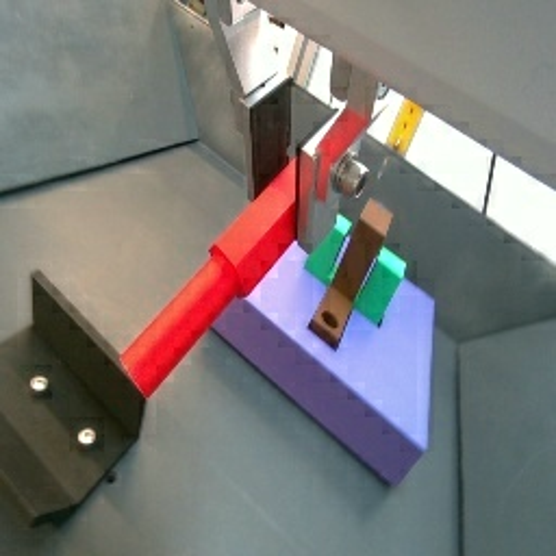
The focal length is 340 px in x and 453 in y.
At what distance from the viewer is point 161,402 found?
29.4cm

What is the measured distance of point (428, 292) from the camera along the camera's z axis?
1.800 ft

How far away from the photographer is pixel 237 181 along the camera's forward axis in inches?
23.96

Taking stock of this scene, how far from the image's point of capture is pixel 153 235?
0.43m

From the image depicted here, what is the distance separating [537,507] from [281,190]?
1.122 feet

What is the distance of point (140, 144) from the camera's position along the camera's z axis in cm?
53.0

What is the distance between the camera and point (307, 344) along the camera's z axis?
0.33 m

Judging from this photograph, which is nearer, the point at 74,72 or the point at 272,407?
the point at 272,407

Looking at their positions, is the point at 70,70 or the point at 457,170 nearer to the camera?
the point at 70,70

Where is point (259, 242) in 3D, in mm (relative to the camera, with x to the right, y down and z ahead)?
(-5, -11, 136)

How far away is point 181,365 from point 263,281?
0.11m

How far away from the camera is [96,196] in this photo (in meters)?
0.43

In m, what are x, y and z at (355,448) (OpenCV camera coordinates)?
(0.081, 0.125, 0.330)

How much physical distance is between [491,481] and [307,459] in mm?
197

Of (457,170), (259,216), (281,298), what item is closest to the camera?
(259,216)

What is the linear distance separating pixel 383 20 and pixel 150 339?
103 millimetres

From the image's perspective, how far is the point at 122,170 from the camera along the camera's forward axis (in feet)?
1.62

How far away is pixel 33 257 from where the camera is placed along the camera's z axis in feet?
1.11

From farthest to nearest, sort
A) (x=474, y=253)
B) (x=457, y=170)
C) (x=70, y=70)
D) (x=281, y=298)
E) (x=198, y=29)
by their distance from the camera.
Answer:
(x=198, y=29) → (x=457, y=170) → (x=474, y=253) → (x=70, y=70) → (x=281, y=298)

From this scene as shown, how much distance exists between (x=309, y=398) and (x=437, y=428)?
18.3cm

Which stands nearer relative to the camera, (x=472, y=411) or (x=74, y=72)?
(x=472, y=411)

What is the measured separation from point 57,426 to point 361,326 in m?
0.29

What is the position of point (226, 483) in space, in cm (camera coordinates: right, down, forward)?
(-3.6, 12.5, 27.2)
